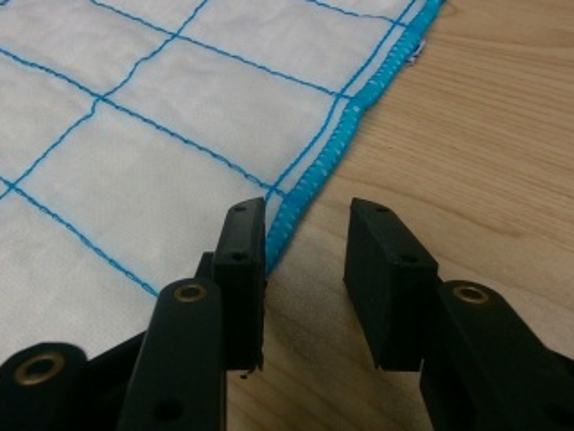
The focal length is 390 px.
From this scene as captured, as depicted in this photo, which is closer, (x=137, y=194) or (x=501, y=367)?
(x=501, y=367)

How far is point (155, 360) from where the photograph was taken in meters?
0.05

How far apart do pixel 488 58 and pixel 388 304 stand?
0.410ft

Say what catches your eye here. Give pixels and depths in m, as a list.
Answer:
- cloth (67, 135): 0.143 m

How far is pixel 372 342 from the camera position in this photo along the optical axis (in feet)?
0.27

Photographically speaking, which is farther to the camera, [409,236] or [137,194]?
[137,194]

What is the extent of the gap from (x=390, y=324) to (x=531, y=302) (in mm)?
56

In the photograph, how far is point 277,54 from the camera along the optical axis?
16.0 centimetres

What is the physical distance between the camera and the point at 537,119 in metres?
0.14

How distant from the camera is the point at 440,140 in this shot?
135 mm

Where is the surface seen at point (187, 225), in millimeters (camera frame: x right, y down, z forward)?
(-31, 3, 122)

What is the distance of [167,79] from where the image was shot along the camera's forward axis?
155 millimetres

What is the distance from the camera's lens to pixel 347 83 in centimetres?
14.8

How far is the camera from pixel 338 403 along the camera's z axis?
97 millimetres

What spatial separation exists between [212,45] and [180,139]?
0.05 metres

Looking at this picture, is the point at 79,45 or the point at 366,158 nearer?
the point at 366,158

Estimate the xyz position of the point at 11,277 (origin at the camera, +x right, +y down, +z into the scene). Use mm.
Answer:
(-85, 19, 116)

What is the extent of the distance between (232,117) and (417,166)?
6.7 cm
